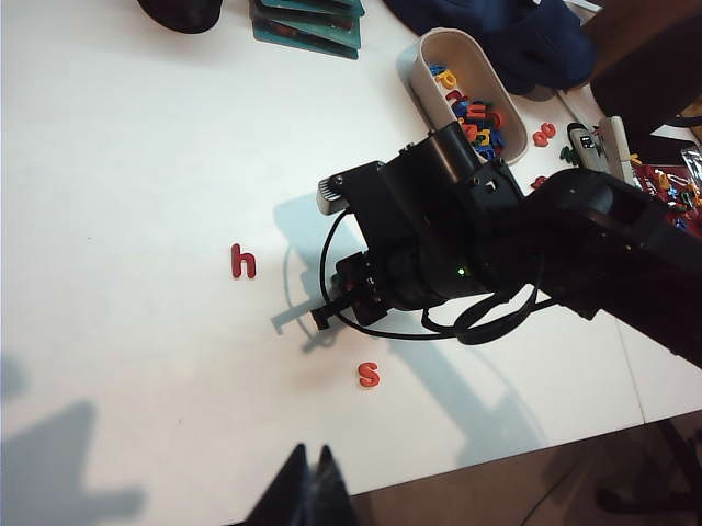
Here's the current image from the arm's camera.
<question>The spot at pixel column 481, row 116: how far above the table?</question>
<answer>25 mm</answer>
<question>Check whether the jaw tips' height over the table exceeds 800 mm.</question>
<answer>No</answer>
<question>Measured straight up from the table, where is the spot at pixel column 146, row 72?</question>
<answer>0 mm</answer>
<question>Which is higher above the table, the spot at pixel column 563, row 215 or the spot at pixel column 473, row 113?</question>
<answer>The spot at pixel column 563, row 215</answer>
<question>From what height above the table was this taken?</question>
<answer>437 mm</answer>
